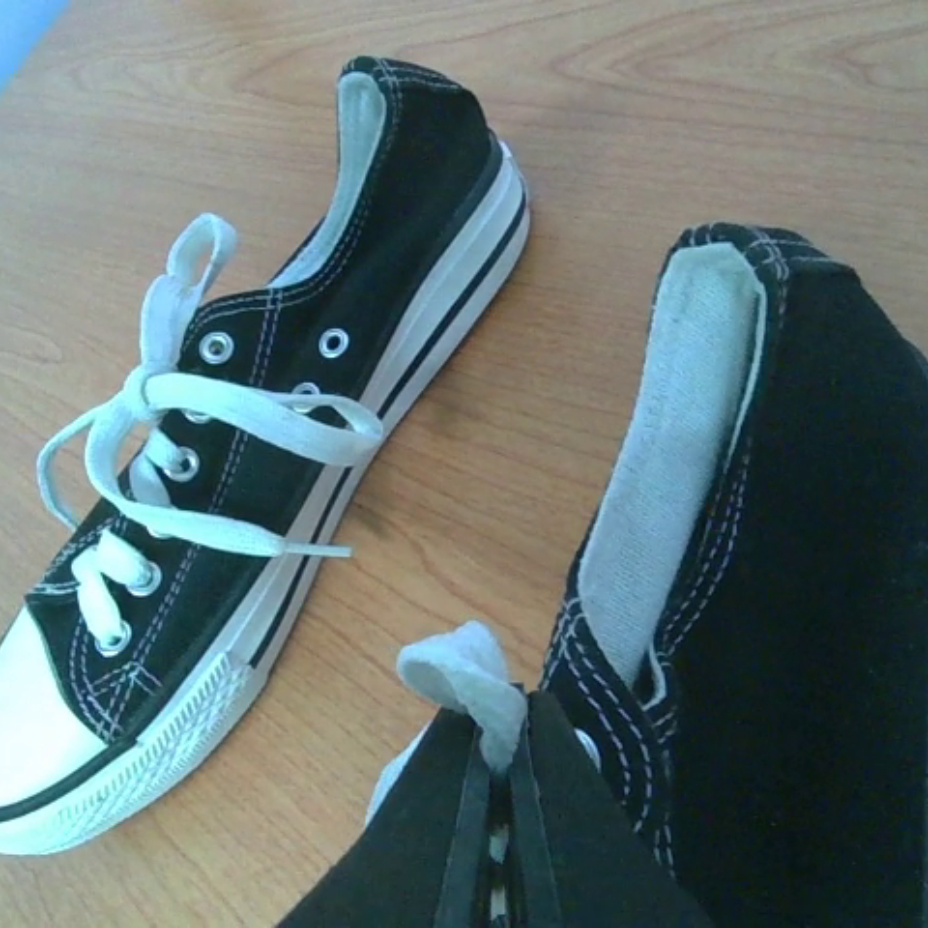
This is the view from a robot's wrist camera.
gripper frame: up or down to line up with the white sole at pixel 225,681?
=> You'd move down.
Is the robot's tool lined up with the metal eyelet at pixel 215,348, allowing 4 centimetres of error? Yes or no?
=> No.
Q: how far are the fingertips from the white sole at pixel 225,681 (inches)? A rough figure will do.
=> It measures 5 inches.
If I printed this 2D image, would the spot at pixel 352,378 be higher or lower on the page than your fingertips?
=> The spot at pixel 352,378 is higher in the 2D image.
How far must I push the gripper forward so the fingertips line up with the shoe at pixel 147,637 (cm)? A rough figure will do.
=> 9 centimetres forward.
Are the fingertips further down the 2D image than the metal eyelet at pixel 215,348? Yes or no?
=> Yes.
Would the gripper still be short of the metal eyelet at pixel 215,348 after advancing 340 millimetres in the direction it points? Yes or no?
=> No.
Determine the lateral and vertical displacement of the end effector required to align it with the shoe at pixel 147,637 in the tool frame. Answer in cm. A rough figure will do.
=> Shift 9 centimetres to the left and 6 centimetres down.
